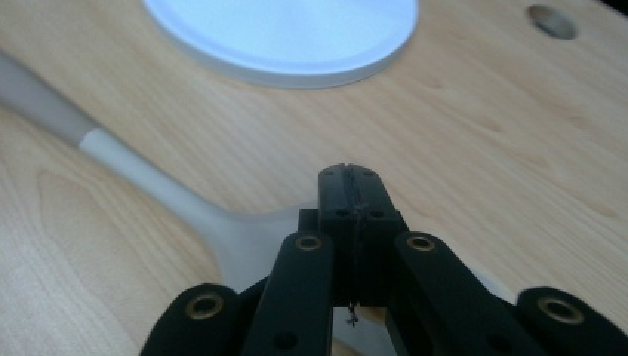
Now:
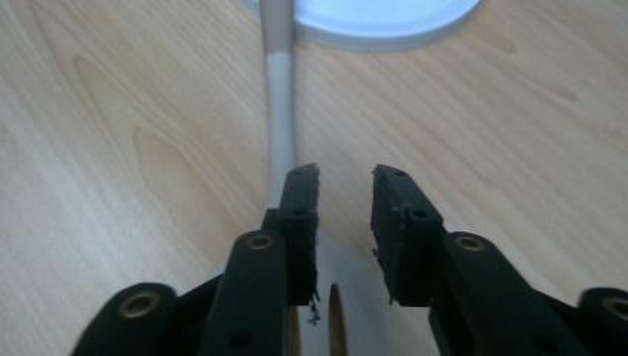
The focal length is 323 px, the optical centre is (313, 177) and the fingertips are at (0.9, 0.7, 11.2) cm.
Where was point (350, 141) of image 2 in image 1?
[278, 176]
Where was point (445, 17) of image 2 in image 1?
[372, 56]
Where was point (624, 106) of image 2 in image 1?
[544, 136]
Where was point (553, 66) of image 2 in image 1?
[478, 100]
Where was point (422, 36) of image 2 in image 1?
[351, 73]
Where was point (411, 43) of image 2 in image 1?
[341, 81]
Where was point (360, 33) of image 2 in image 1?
[289, 71]
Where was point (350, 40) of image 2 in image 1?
[280, 78]
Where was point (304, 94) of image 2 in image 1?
[232, 130]
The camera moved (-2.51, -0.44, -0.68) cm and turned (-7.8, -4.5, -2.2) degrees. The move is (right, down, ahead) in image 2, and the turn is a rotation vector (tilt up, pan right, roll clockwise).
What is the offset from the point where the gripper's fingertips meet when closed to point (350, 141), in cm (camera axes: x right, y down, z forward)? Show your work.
Same point in image 1: (278, 176)
Lens distortion: small
Corrected for the turn = (278, 176) rotated by (7.8, 4.5, 2.2) degrees = (304, 131)
Shift in x = 304 - 350 = -46 px
Pixels from centre = 304 - 313 = -9 px
Depth = (focal length * move right - pixels from centre * move ahead) / shift = (323 * (-2.51) - (-9) * (-0.68)) / (-46) = (-810.73 - 6.12) / (-46) = -816.85 / (-46) = 17.8 cm
Right of the camera = (x - centre x) * depth / focal length = (350 - 313) * 17.8 / 323 = 2.0 cm
Down from the camera = (y - centre y) * depth / focal length = (141 - 177) * 17.8 / 323 = -2.0 cm
Offset = (right, down, depth) - fingertips = (2.0, -2.0, 17.8) - (0.9, 0.7, 11.2) = (1.1, -2.7, 6.6) cm
Between the fingers? no
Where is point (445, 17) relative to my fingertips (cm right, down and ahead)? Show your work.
Same point in image 1: (372, 56)
Lens distortion: small
Corrected for the turn = (372, 56) rotated by (7.8, 4.5, 2.2) degrees = (409, 3)
Shift in x = 409 - 445 = -36 px
Pixels from centre = 409 - 313 = 96 px
Depth = (focal length * move right - pixels from centre * move ahead) / shift = (323 * (-2.51) - 96 * (-0.68)) / (-36) = (-810.73 - (-65.28)) / (-36) = -745.45 / (-36) = 20.7 cm
Right of the camera ≈ 8.5 cm
Down from the camera ≈ -10.4 cm
Offset = (right, down, depth) - fingertips = (8.5, -10.4, 20.7) - (0.9, 0.7, 11.2) = (7.6, -11.1, 9.5) cm
Between the fingers? no
